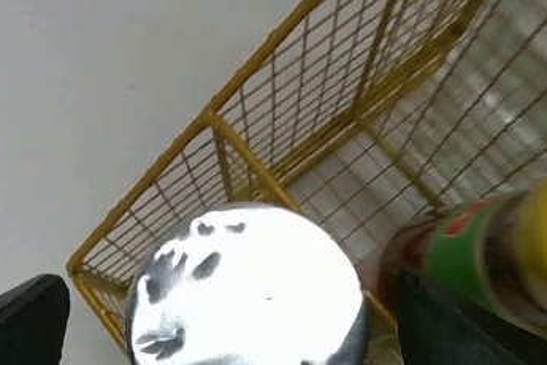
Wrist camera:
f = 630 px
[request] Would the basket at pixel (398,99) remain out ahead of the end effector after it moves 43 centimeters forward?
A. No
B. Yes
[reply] A
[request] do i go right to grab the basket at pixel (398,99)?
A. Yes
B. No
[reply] A
